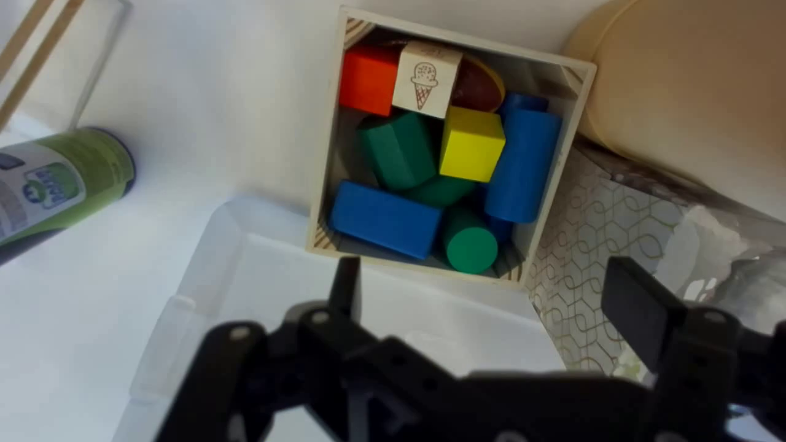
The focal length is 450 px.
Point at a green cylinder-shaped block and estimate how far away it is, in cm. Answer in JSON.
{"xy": [468, 238], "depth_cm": 25.6}
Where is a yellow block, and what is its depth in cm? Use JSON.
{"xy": [473, 137], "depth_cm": 23.8}
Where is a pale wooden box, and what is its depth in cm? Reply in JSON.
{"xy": [552, 75], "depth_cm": 24.3}
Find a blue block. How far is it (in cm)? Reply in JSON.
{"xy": [377, 217], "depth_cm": 25.2}
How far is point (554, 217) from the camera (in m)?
0.283
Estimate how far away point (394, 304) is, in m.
0.324
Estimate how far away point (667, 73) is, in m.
0.186
